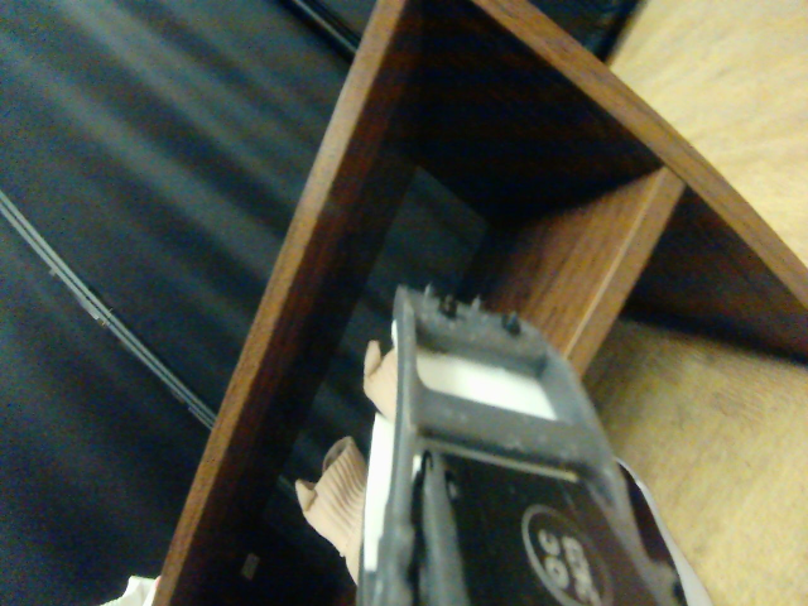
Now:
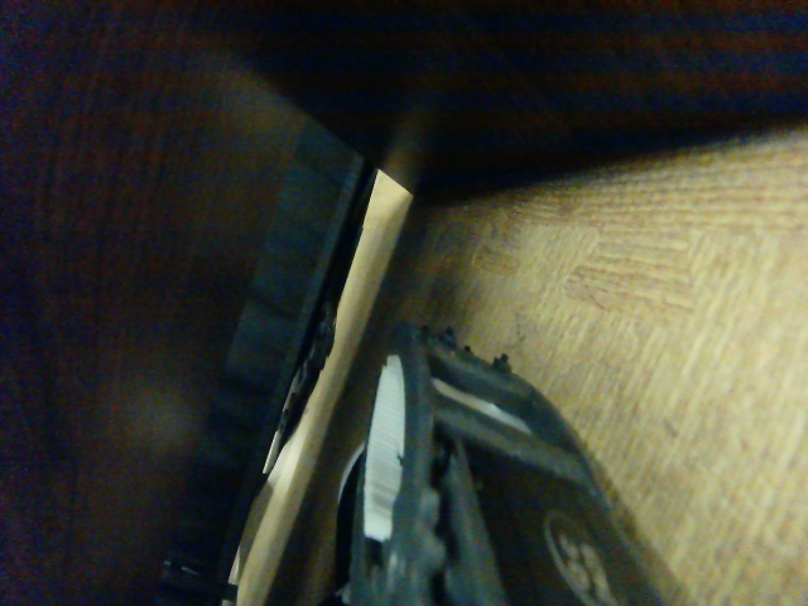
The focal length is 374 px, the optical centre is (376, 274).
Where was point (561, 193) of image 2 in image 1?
[710, 351]
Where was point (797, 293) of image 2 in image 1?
[796, 426]
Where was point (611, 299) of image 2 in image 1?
[731, 412]
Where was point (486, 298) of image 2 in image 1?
[654, 391]
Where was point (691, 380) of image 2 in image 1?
[757, 448]
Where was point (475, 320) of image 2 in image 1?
[645, 401]
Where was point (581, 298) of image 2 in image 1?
[716, 408]
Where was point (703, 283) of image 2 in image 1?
[769, 415]
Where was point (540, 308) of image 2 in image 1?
[693, 406]
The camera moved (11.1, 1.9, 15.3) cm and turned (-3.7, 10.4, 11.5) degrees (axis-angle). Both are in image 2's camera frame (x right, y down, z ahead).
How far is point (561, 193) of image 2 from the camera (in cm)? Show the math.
Same point in image 1: (710, 351)
Lens distortion: small
Without the rotation = (710, 351) rotated by (3.7, -10.4, -11.5) degrees = (608, 265)
Parallax in y = 265 - 193 = 72 px
Pixels from centre = 265 - 274 = -9 px
Depth = (focal length * move down - pixels from centre * move ahead) / parallax = (374 * 1.9 - (-9) * 15.3) / 72 = (710.6 - (-137.7)) / 72 = 848.3 / 72 = 11.8 cm
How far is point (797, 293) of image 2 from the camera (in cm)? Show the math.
Same point in image 1: (796, 426)
Lens distortion: too large to triangulate
Estimated depth ≈ 5.5 cm
